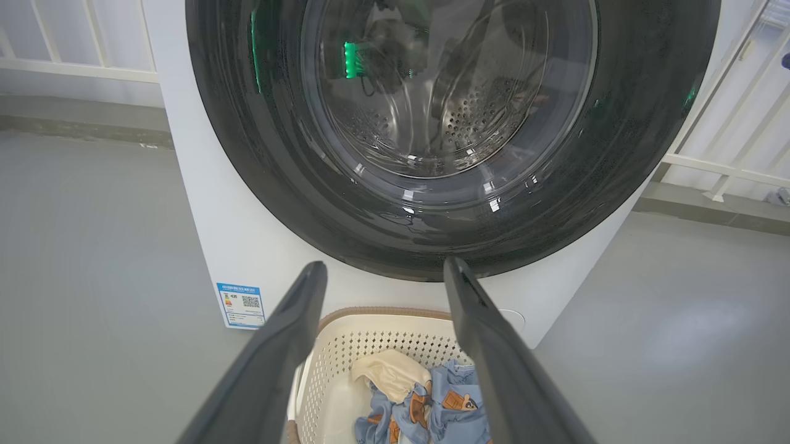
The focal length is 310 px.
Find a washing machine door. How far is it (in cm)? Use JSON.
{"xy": [260, 185], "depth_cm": 32.6}
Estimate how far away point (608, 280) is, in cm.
77.9
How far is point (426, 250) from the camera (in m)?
0.371
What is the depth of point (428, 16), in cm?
28.9
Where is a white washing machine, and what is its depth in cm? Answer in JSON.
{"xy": [239, 238], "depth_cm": 40.1}
